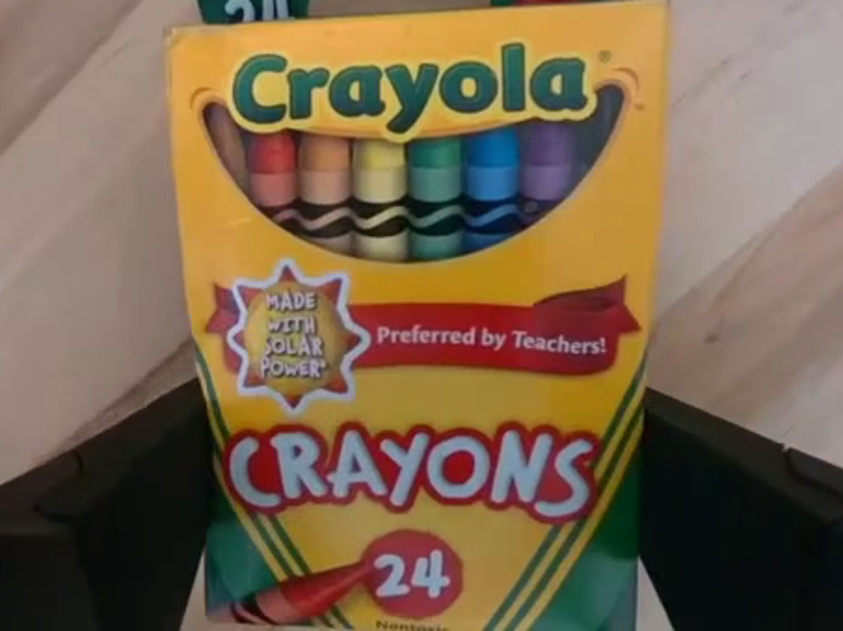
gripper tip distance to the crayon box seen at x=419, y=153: 4.9 centimetres
